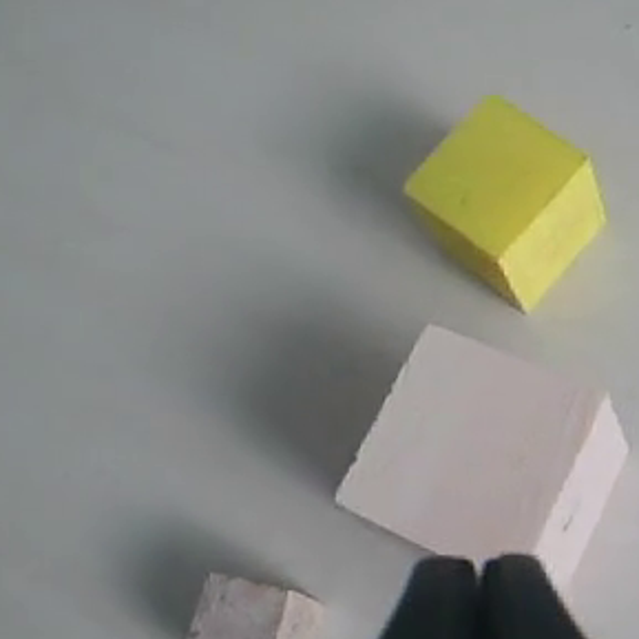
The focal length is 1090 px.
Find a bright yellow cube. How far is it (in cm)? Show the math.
Location: (505, 191)
Opposite edges: (445, 142), (575, 253)
Size in pixels = √((575 - 445)² + (253 - 142)²) = 171 px
True size ≈ 7.9 cm
Depth = focal length × true size / size in pixels = 1090 × 7.9 / 171 = 50.4 cm
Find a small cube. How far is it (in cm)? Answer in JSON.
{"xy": [255, 631], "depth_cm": 45.1}
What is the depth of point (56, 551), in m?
0.536
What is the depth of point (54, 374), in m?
0.575
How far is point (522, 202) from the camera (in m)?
0.468
